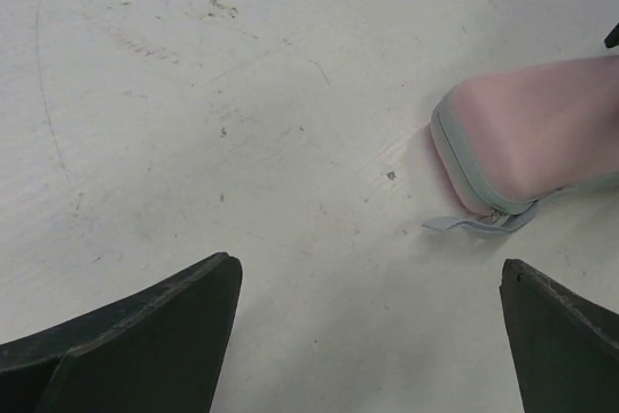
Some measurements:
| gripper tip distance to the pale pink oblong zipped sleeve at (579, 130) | 15 cm. |
